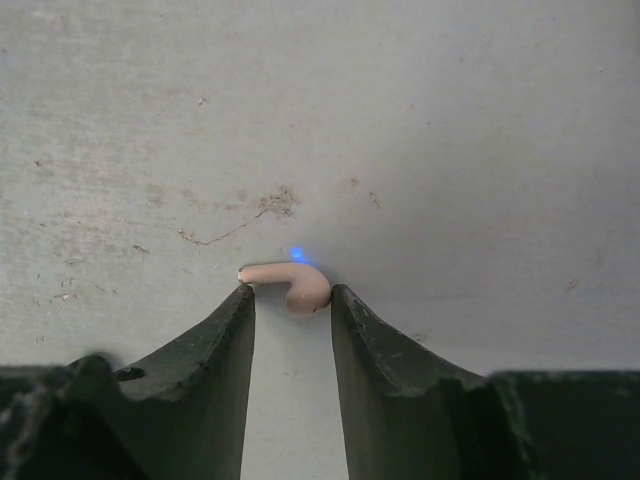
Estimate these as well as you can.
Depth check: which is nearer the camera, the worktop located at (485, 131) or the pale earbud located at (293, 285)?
Closer: the worktop
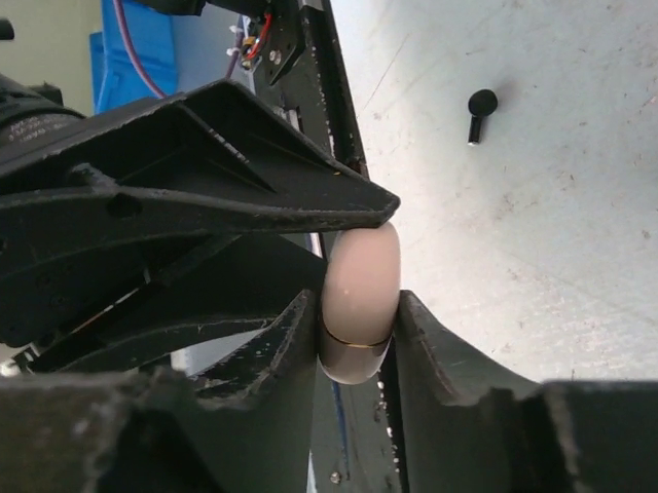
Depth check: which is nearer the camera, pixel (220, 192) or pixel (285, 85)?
Closer: pixel (220, 192)
